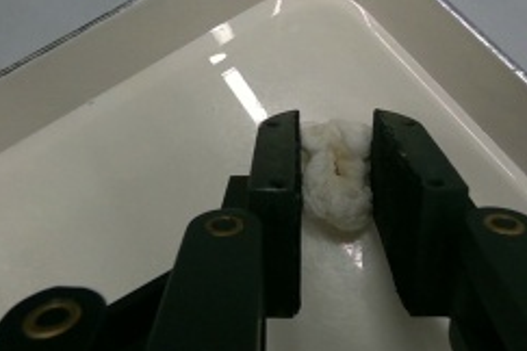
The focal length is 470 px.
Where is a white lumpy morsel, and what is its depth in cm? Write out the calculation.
Location: (337, 139)
Opposite edges: (336, 120), (336, 228)
Apparent size = 228 - 120 = 108 px
Actual size ≈ 2.0 cm
Distance = focal length * actual size / apparent size = 470 * 2.0 / 108 = 8.7 cm
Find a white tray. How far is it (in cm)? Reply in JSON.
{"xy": [33, 189], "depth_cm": 11.9}
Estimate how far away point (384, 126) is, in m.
0.09
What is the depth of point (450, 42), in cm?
11.6
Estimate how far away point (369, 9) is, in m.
0.13
